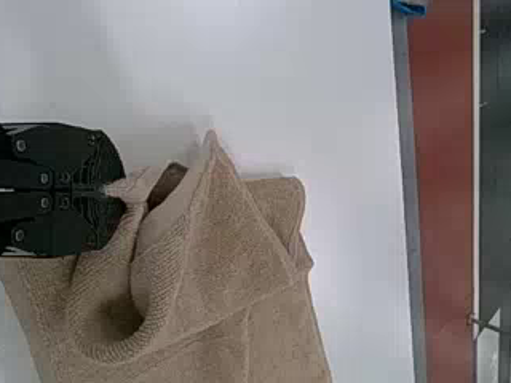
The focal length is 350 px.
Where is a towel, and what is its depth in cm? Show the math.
Position in the image: (195, 292)
Edge pixels: (8, 294), (305, 252)
Size in pixels = sqrt((305 - 8)**2 + (294 - 252)**2) = 300 px
True size ~ 27.2 cm
Distance from the camera = focal length * true size / size in pixels = 350 * 27.2 / 300 = 31.7 cm
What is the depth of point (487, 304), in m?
3.178
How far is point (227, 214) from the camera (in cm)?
30.3
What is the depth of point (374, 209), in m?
0.464
